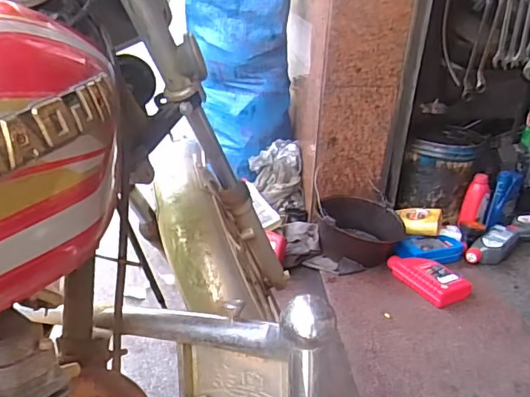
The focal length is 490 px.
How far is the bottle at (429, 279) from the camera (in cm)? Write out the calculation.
Edges: (393, 256), (461, 301)
Physical size ≈ 24.4 cm
Size in pixels = sqrt((461 - 393)^2 + (301 - 256)^2) = 82 px
Depth = focal length * physical size / size in pixels = 490 * 24.4 / 82 = 145.8 cm
